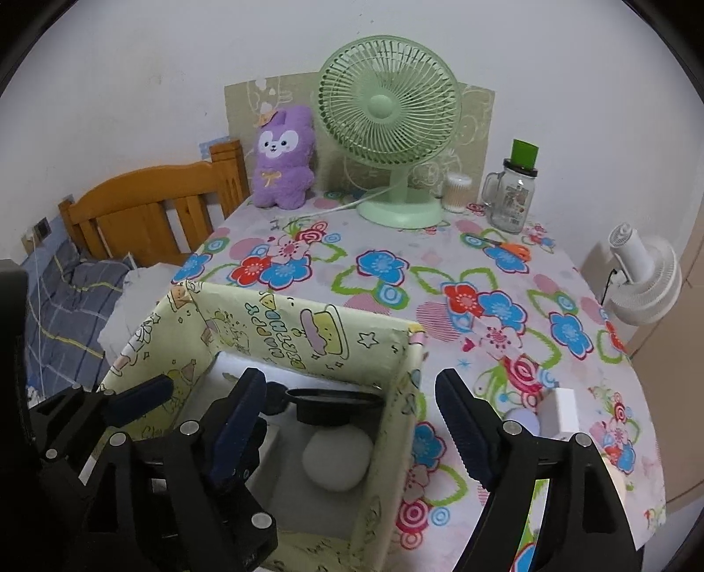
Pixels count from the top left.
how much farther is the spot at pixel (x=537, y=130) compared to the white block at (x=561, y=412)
By about 24.8 centimetres.
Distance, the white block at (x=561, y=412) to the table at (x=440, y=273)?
Just about 24.5 centimetres.
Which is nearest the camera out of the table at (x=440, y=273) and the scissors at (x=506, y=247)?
It's the table.
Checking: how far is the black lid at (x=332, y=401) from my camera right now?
I'd say 18.6 centimetres.
